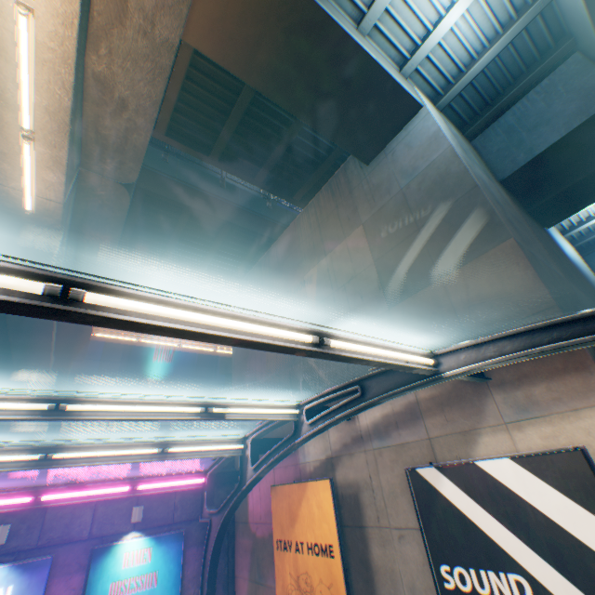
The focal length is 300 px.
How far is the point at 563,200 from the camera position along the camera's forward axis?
32.2 feet

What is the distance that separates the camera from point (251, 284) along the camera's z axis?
14891 millimetres

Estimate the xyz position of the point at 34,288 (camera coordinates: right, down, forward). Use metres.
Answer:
(-1.74, -0.06, 1.97)

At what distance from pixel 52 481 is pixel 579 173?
61.0 feet

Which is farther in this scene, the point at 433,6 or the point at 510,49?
the point at 510,49

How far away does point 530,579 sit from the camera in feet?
12.3

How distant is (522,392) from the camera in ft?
16.2

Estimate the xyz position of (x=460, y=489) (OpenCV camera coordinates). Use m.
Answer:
(2.52, 2.97, 4.60)

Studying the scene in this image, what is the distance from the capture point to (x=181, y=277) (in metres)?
14.1

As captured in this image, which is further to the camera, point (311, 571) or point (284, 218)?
point (284, 218)

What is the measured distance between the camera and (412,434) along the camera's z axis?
6332mm

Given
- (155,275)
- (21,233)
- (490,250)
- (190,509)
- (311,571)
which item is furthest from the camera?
(155,275)

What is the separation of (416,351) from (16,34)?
27.2ft

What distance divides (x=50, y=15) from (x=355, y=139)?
693 cm

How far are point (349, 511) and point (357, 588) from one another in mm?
1385

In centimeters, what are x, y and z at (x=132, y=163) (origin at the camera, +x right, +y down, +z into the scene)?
(-464, -378, 837)

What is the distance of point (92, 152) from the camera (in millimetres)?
8070

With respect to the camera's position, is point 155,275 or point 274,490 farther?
point 155,275

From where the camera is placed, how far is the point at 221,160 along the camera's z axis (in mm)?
10648

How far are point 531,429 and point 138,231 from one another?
47.2 ft

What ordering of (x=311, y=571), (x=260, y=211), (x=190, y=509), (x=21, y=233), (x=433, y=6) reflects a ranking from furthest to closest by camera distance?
(x=260, y=211) → (x=190, y=509) → (x=21, y=233) → (x=433, y=6) → (x=311, y=571)

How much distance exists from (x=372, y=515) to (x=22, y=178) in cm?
1128

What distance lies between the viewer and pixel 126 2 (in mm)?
5219
